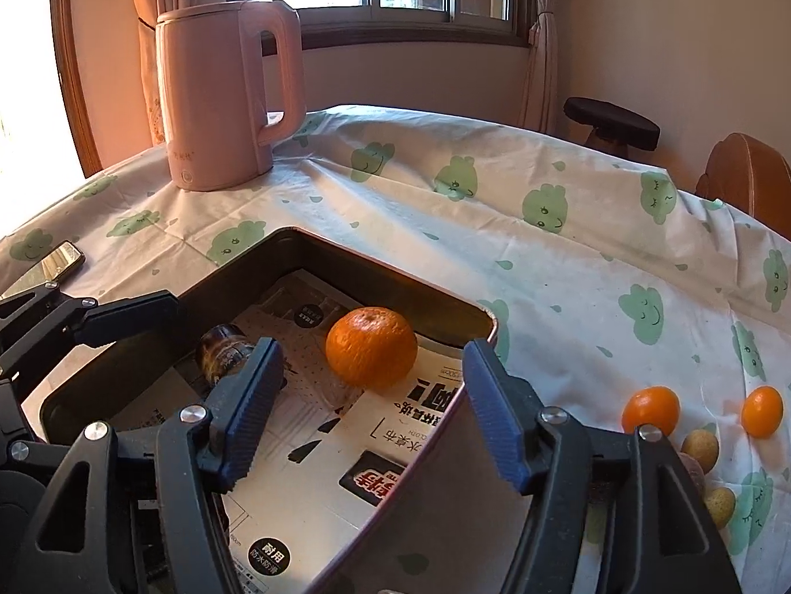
Question: I need the width of the orange at pixel (371, 347). In cm, please.
Answer: 4.5 centimeters

